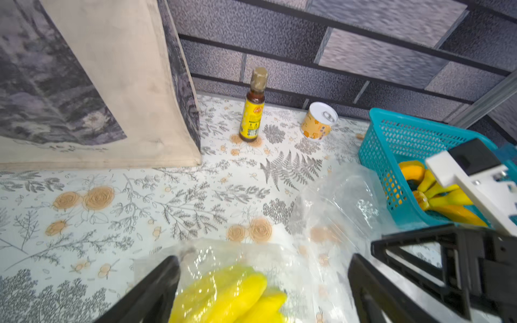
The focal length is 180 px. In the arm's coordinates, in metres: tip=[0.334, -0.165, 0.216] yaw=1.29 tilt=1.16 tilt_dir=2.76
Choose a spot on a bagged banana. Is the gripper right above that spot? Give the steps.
Bagged banana: at (223, 291)
Spot straight below the gripper: (232, 291)
Gap right in the picture: about -0.009 m
Gap up in the picture: about 0.000 m
Picture right, in the arm's axes = (cos(yaw), sin(yaw)) = (cos(1.29), sin(1.29)) = (0.277, 0.961)
Picture up, in the arm's axes = (-sin(yaw), cos(yaw)) = (-0.961, 0.277)
Move = gap right * picture right + gap up * picture up = -0.009 * (0.277, 0.961) + 0.000 * (-0.961, 0.277) = (-0.002, -0.009) m
New position = tip + move = (0.334, -0.165) + (-0.002, -0.009) = (0.332, -0.174) m
Length of the move = sqrt((-0.002)^2 + (-0.009)^2) = 0.009 m
Lined up (within 0.02 m)? 0.009 < 0.02, so yes
